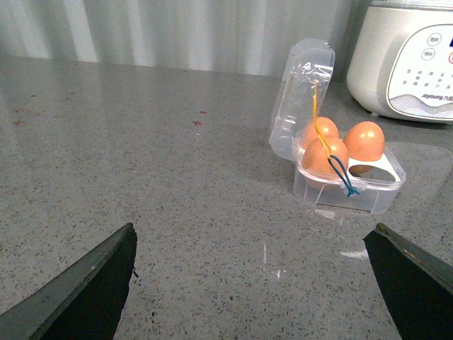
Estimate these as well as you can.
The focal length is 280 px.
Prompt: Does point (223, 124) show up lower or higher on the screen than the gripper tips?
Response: higher

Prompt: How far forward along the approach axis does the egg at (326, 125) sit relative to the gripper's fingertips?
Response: approximately 201 mm

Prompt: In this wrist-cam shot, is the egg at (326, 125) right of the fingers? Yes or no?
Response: yes

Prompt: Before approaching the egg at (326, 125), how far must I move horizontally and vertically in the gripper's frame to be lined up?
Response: right: 96 mm; down: 33 mm

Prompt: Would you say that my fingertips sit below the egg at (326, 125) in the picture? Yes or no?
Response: yes

